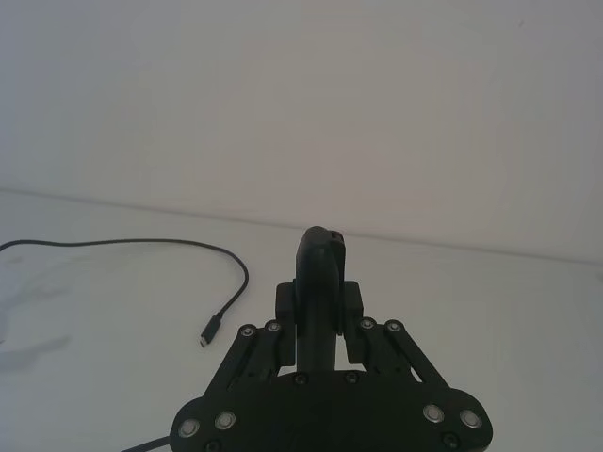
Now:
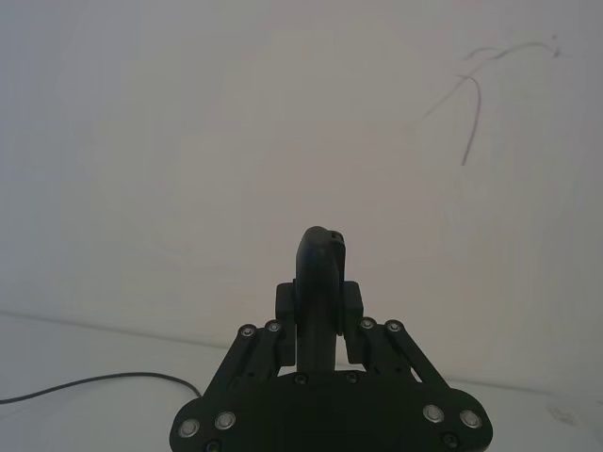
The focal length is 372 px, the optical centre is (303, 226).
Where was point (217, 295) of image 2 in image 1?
[251, 167]
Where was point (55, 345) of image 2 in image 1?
[96, 218]
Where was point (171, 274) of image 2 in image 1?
[204, 146]
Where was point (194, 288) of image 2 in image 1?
[228, 160]
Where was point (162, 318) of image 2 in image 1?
[197, 194]
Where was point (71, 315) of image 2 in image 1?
[108, 194]
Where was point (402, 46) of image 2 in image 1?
out of view
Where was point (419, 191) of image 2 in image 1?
[479, 33]
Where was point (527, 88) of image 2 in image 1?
out of view
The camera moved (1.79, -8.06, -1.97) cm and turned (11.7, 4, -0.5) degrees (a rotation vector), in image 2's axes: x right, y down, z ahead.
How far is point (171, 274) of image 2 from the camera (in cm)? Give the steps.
Same point in image 1: (204, 146)
Lens distortion: small
Corrected for the turn = (204, 146) rotated by (-11.7, -4, 0.5) degrees = (179, 221)
Parallax in y = 221 - 274 = -53 px
Pixels from centre = 221 - 226 = -5 px
Depth = (focal length · move down - pixels from centre · move ahead) / parallax = (372 · (-8.06) - (-5) · (-1.97)) / (-53) = (-2998.32 - 9.85) / (-53) = -3008.17 / (-53) = 56.8 cm
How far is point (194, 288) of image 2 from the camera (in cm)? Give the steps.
Same point in image 1: (228, 160)
Lens distortion: small
Corrected for the turn = (228, 160) rotated by (-11.7, -4, 0.5) degrees = (202, 235)
Parallax in y = 235 - 288 = -53 px
Pixels from centre = 235 - 226 = 9 px
Depth = (focal length · move down - pixels from centre · move ahead) / parallax = (372 · (-8.06) - 9 · (-1.97)) / (-53) = (-2998.32 - (-17.73)) / (-53) = -2980.59 / (-53) = 56.2 cm
